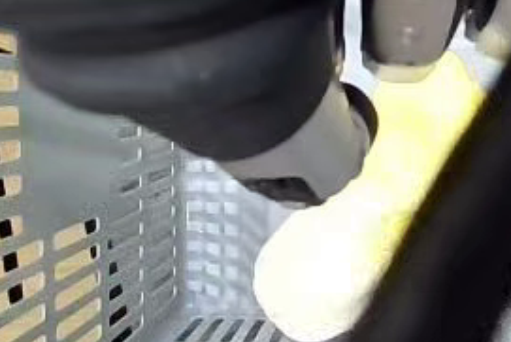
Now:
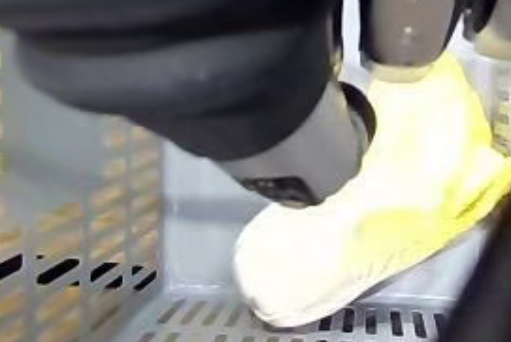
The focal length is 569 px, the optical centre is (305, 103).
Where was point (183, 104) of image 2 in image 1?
on the gripper
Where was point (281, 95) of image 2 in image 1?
on the gripper
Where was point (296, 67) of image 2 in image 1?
on the gripper
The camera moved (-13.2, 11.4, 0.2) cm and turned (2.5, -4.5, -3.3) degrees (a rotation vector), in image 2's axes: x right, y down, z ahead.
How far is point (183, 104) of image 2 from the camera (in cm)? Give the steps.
Match in image 1: it moves with the camera, so can't triangulate
Depth: about 6.7 cm
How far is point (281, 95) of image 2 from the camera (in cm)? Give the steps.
Match in image 1: it moves with the camera, so can't triangulate
Depth: about 7.3 cm
